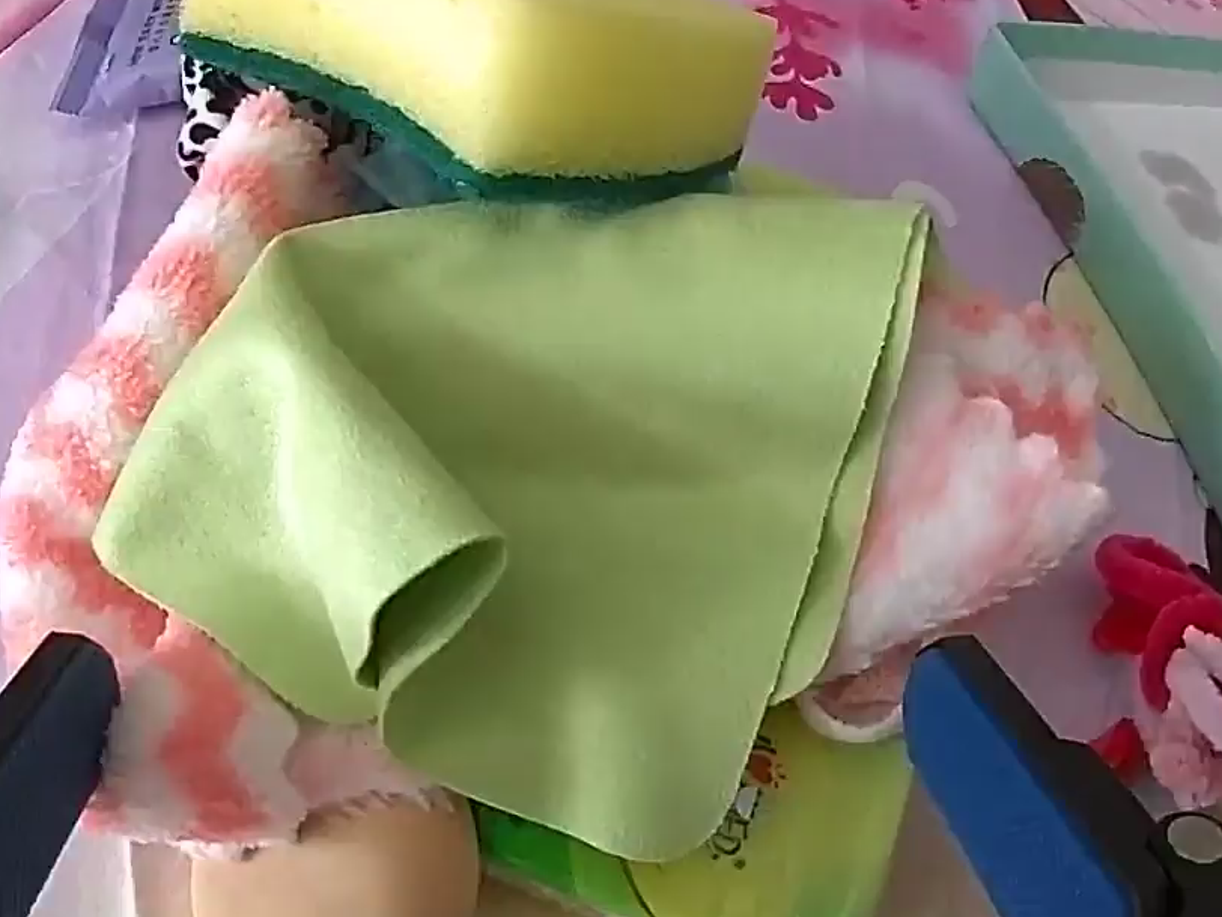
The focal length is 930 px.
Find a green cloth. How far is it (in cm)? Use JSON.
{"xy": [513, 488], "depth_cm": 12.7}
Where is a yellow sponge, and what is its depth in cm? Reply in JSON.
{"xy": [468, 59], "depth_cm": 11.9}
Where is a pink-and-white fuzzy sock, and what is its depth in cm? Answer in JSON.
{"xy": [91, 447], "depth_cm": 13.5}
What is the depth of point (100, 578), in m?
0.126
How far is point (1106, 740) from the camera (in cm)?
13.7
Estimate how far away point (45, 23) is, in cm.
27.6
